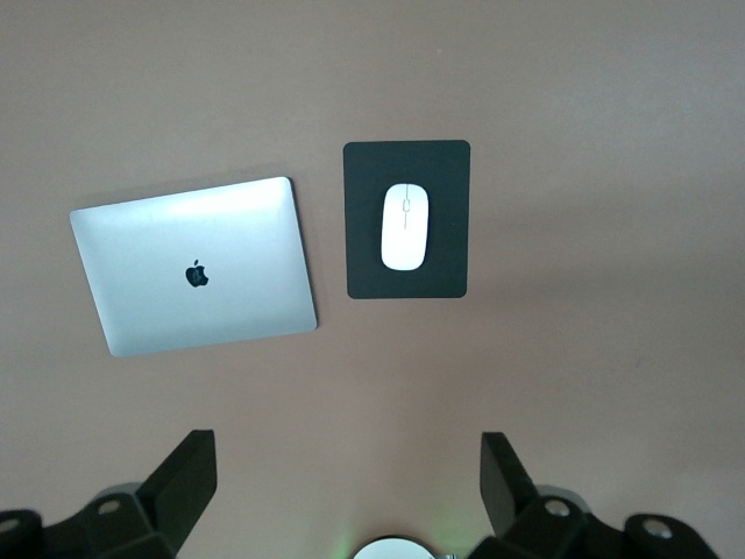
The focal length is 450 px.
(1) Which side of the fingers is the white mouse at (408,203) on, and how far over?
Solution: Probably 5.0 centimeters right.
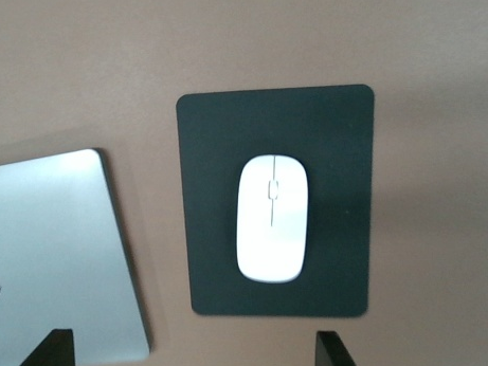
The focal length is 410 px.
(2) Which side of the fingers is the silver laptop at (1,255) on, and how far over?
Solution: Probably 20.2 centimeters left.
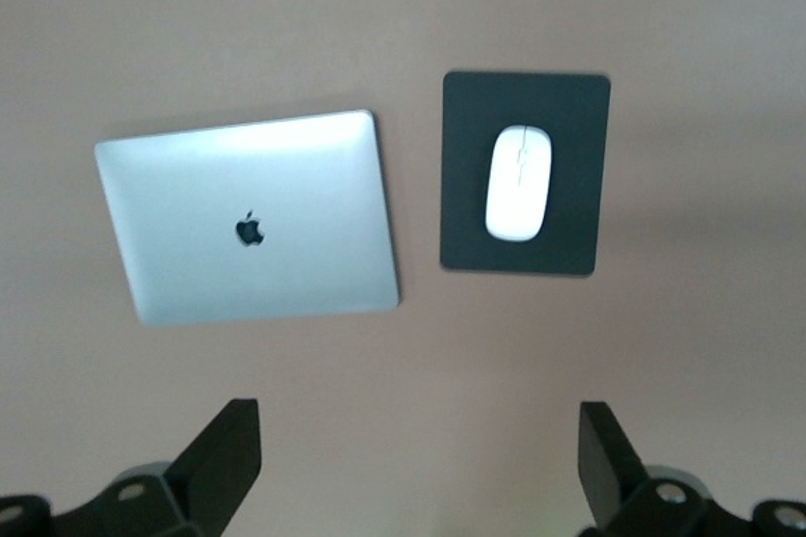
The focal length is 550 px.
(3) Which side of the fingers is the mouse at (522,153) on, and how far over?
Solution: Probably 7.7 centimeters right.
